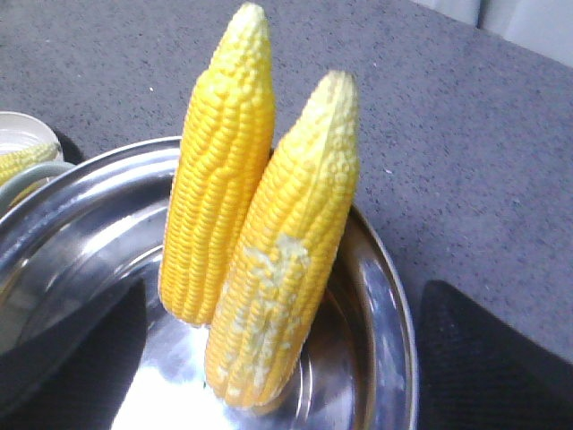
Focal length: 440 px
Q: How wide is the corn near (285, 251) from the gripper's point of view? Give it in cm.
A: 4.4 cm
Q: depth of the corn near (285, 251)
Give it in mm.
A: 198 mm
